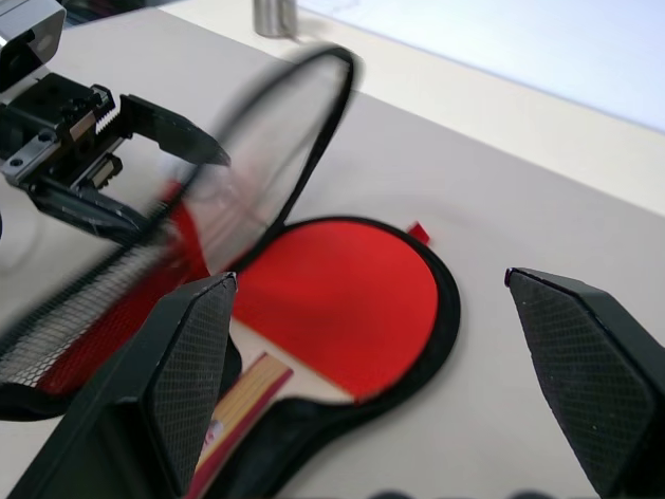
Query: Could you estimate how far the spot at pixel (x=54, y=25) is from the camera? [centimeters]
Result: I'd say 21.0 cm.
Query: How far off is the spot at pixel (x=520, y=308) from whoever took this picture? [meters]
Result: The spot at pixel (x=520, y=308) sits about 0.102 m away.
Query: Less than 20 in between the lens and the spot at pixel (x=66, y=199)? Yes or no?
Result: Yes
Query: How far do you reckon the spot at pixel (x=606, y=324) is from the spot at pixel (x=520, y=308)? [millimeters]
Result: About 31 mm.
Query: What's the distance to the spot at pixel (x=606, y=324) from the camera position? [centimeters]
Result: The depth is 7.2 cm.
